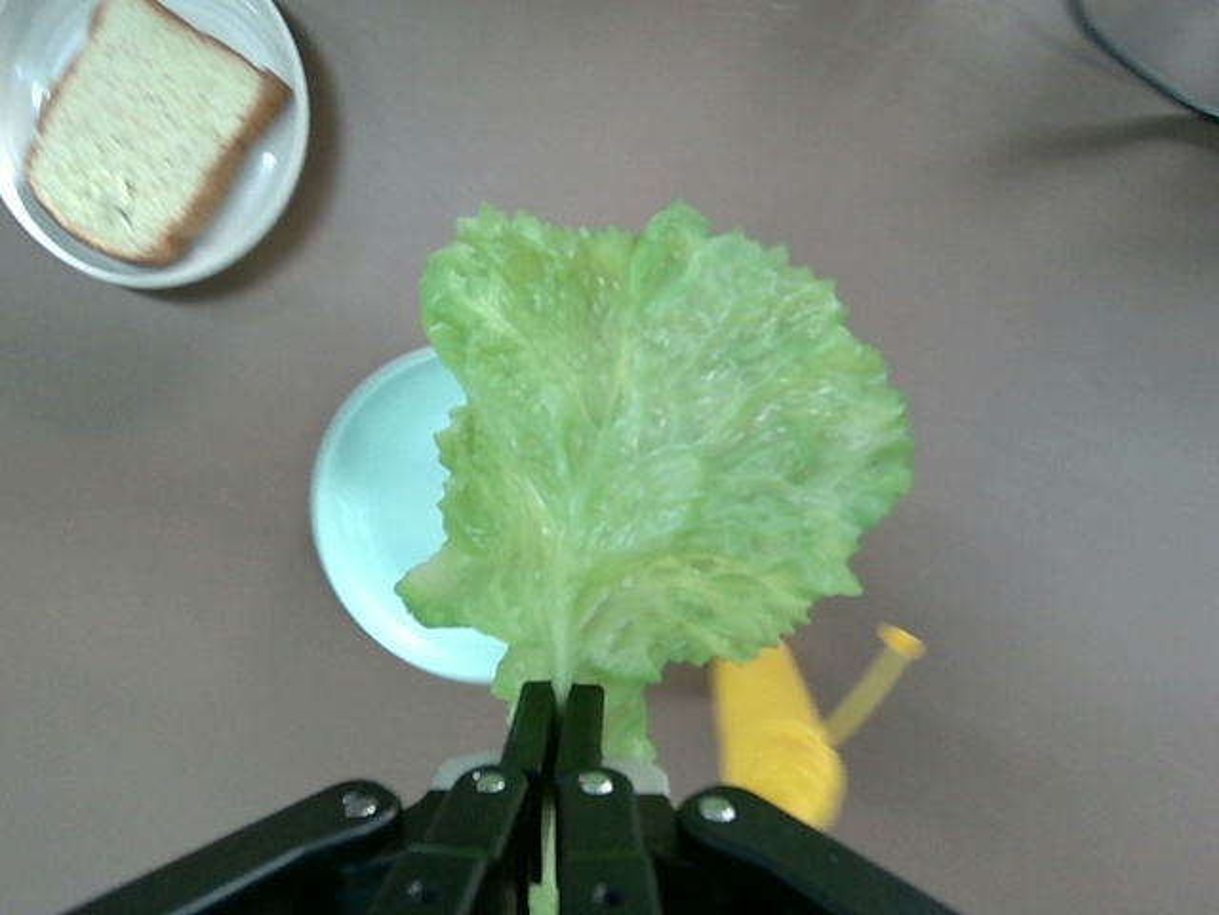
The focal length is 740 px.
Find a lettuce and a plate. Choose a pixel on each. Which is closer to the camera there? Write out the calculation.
Lettuce: at (675, 448), depth ≈ 15.2 cm
Plate: at (40, 33), depth ≈ 42.9 cm
Depths: 15.2 < 42.9
Answer: lettuce
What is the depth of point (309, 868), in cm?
9.8
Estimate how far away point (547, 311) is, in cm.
15.0
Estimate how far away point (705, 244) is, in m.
0.15
